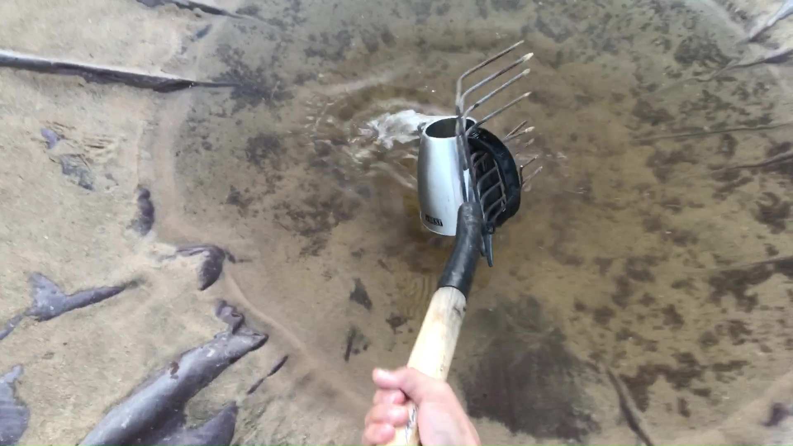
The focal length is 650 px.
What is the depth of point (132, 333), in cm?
89.9
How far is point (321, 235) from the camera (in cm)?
105.6
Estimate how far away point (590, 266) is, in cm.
100.2
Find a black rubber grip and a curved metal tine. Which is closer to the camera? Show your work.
Black rubber grip: pixel (464, 250), depth ≈ 87.0 cm
Curved metal tine: pixel (496, 90), depth ≈ 97.6 cm
Depths: 87.0 < 97.6
Closer to the camera: black rubber grip
